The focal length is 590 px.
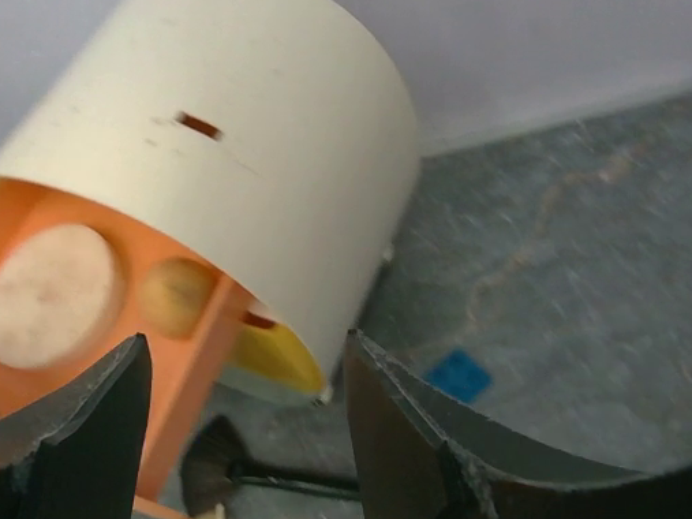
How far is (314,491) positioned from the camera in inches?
15.76

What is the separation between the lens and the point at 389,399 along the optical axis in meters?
0.103

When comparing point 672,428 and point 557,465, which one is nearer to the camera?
point 557,465

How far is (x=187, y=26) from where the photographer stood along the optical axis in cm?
30.1

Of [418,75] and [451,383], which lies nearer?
[451,383]

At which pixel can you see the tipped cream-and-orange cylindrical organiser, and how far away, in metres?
[223, 198], 0.263 metres

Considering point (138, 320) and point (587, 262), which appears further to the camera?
point (587, 262)

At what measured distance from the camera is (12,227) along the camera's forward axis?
0.349 metres

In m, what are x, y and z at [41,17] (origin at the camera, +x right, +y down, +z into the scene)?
(-0.225, -0.180, 0.412)

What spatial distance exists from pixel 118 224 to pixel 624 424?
336 millimetres

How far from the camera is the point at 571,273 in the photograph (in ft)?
1.498

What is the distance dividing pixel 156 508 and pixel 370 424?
0.550 ft

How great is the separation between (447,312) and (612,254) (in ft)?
0.401

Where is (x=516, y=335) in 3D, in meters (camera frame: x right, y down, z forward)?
(0.118, 0.054, 0.440)

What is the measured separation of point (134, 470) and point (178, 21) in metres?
0.255

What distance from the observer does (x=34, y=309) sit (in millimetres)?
304

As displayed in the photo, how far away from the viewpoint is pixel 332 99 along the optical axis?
1.015 feet

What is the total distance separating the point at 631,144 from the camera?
506 mm
